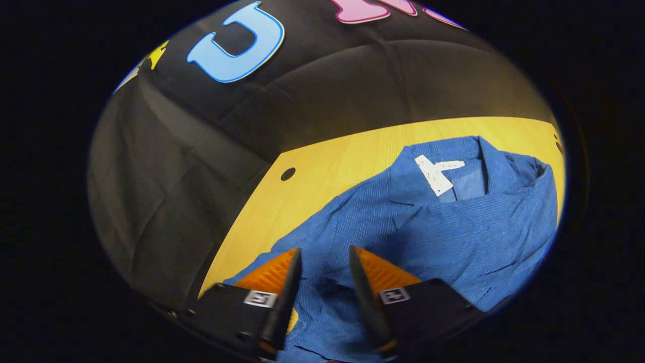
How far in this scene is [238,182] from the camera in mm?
692

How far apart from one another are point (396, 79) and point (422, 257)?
1.198ft

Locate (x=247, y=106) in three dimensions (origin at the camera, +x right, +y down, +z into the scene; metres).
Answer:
(-0.242, -0.287, 0.418)

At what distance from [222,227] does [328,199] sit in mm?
552

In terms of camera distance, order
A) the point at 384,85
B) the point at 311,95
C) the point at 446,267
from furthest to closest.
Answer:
the point at 311,95 → the point at 384,85 → the point at 446,267

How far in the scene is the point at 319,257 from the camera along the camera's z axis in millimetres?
226

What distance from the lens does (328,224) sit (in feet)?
0.881

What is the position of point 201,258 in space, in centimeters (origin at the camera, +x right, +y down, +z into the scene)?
(-72.3, 48.9, 65.6)

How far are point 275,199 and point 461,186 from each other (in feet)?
1.352

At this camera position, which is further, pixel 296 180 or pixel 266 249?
pixel 296 180

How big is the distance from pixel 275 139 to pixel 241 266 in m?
0.471

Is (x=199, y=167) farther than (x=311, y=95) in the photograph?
Yes

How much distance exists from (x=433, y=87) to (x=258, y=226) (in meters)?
0.559

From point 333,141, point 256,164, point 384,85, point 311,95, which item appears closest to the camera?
point 384,85

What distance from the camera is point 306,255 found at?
240 millimetres

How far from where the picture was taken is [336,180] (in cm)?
33.7

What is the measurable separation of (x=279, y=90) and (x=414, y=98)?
13.25 inches

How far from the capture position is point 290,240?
0.279m

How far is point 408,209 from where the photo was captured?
0.657 ft

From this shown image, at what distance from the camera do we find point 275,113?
0.427 metres

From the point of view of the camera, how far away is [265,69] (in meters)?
0.291

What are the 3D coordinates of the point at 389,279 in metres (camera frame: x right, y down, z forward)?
(0.044, 0.070, 0.084)

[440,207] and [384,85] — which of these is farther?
[384,85]
